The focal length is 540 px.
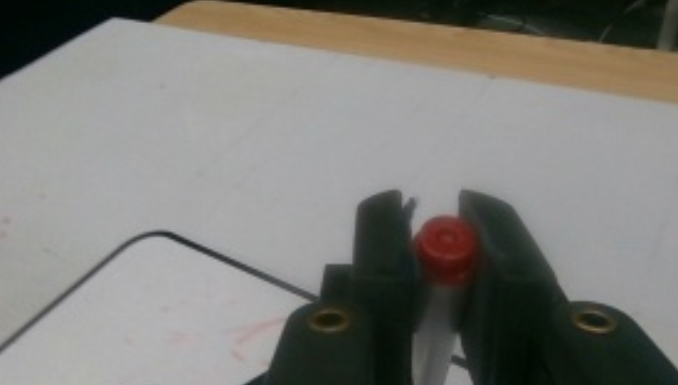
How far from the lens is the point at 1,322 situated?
0.857 feet

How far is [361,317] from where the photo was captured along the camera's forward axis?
72mm

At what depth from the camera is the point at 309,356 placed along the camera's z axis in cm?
6.5

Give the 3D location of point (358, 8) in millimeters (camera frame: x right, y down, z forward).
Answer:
(57, -493, 1471)

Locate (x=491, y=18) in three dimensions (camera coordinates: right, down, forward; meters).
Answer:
(0.521, -0.589, 1.809)

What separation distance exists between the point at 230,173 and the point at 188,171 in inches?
1.11

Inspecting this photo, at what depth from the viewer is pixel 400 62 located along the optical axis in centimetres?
38.0

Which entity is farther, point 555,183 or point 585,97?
point 585,97

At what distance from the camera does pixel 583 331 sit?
0.066 metres

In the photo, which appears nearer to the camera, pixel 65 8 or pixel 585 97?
pixel 585 97

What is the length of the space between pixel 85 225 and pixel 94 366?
10.4 cm

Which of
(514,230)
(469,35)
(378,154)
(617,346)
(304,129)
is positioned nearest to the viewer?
(617,346)

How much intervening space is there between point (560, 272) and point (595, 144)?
9.4cm

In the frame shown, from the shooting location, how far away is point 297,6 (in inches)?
55.84

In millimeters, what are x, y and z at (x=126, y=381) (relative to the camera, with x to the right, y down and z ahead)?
(-83, 75, 215)

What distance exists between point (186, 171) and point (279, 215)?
0.080 m

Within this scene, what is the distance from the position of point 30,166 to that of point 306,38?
0.782 feet

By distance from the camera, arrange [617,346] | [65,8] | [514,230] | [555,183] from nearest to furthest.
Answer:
[617,346] < [514,230] < [555,183] < [65,8]

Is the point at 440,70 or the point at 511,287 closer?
the point at 511,287

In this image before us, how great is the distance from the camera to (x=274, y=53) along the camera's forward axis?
1.406ft

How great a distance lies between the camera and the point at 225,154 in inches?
13.12

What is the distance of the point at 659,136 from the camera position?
0.268m

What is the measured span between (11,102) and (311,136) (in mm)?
272
